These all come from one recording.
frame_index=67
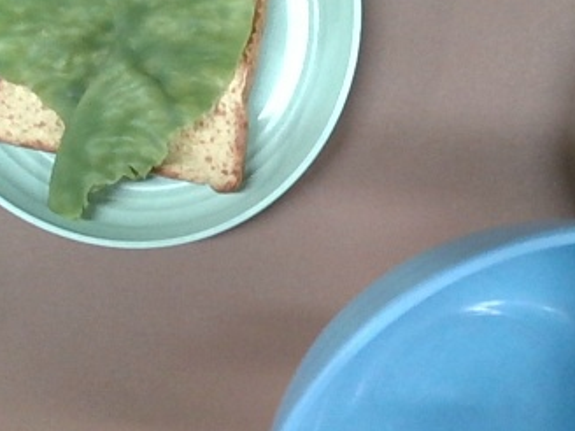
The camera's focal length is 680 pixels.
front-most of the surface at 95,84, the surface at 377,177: The surface at 95,84
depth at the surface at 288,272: 0.338m
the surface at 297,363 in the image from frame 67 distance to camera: 0.345m
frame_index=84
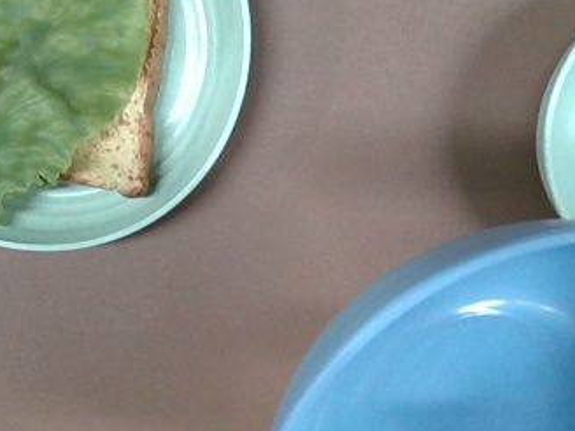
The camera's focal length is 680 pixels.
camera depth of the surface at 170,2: 0.330m
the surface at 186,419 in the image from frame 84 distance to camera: 0.371m
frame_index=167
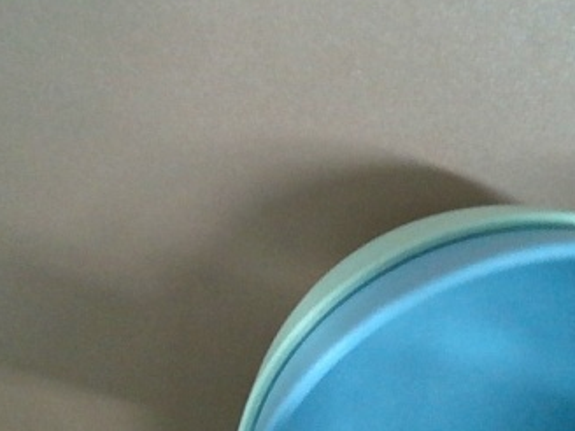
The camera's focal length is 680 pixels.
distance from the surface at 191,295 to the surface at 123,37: 0.076m
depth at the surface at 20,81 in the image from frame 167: 0.189m
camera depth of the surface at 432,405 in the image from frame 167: 0.190m
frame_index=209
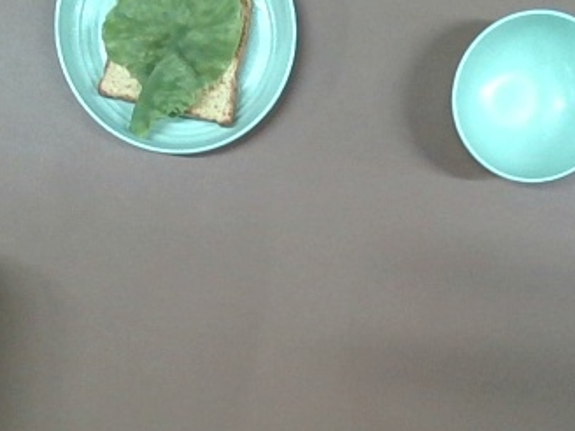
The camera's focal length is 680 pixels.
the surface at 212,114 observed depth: 0.580m
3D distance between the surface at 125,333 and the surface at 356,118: 0.286m
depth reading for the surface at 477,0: 0.594m
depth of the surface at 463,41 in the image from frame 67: 0.318m
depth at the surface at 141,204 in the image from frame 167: 0.199m
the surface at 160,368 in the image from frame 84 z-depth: 0.367m
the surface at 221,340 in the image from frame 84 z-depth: 0.365m
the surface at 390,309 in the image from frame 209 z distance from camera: 0.617m
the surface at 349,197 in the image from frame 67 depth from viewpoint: 0.331m
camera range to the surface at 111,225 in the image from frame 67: 0.319m
